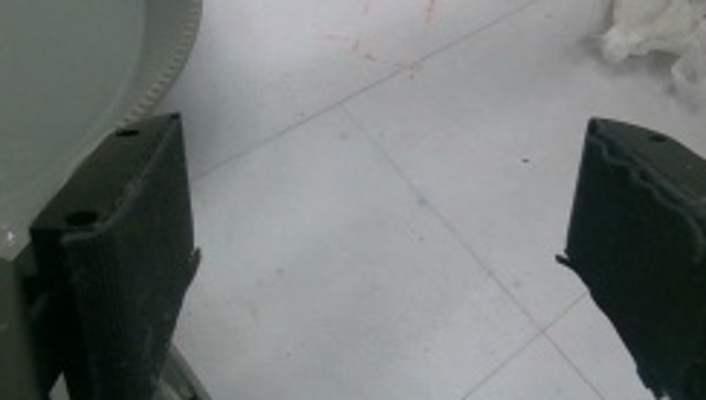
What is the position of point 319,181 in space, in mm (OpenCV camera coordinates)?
(-10, -5, 188)

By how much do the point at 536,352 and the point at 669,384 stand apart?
0.085 m

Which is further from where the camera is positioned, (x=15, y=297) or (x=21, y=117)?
(x=21, y=117)

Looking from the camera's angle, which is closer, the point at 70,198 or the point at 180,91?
the point at 70,198

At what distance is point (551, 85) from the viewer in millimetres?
222

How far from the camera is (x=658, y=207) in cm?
8.9

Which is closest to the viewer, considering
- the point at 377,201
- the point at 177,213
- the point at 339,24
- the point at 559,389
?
the point at 177,213

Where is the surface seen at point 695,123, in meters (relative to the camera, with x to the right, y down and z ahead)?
(0.121, -0.027, 0.223)

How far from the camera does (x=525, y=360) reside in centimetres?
16.9

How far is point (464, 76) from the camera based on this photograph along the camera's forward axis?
21.8 cm

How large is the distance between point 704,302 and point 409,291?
99mm

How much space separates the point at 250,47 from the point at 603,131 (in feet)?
0.445

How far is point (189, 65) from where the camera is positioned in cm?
20.3

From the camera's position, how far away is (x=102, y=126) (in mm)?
178

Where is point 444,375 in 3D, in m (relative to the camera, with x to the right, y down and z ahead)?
(0.024, 0.046, 0.163)

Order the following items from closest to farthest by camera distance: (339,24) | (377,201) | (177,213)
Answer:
(177,213)
(377,201)
(339,24)

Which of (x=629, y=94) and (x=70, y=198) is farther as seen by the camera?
(x=629, y=94)

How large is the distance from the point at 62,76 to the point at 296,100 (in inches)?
2.81

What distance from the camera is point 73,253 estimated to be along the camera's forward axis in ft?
0.243

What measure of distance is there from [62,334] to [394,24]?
0.175 m

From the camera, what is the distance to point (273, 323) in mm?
163

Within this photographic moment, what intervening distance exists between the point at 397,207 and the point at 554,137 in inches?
2.46

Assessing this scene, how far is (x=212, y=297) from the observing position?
16.4cm
